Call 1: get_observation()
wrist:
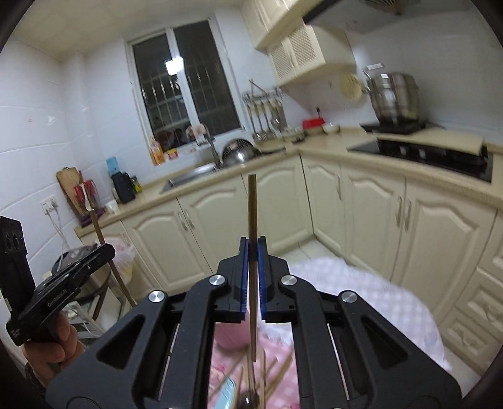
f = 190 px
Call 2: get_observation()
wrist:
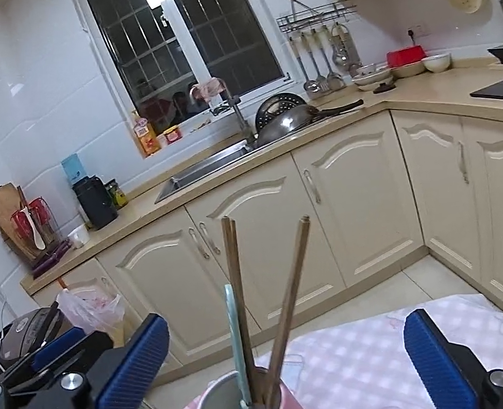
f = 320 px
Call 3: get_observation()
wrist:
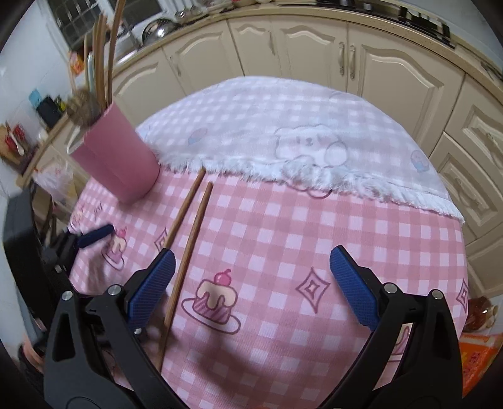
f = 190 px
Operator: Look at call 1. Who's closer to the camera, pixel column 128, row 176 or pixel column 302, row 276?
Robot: Pixel column 302, row 276
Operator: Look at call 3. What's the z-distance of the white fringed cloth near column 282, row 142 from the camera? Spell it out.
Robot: Twenty centimetres
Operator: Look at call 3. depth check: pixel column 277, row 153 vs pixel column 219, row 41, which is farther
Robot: Pixel column 219, row 41
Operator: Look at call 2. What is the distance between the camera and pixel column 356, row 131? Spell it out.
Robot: One hundred thirteen centimetres
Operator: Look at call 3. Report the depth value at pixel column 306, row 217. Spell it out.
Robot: Sixteen centimetres
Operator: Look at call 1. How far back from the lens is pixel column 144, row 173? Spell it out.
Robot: One hundred fifty-two centimetres
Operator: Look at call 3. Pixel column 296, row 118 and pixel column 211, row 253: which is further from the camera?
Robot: Pixel column 296, row 118
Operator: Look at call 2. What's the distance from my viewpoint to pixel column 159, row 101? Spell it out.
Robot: One hundred sixty-three centimetres
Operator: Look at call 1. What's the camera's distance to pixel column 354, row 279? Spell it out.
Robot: Thirty-three centimetres
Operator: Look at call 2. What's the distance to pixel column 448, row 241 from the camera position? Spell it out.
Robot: One hundred ten centimetres
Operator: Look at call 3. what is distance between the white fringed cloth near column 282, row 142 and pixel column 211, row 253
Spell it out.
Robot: Thirteen centimetres
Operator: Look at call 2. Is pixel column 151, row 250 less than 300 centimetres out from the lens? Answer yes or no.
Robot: Yes
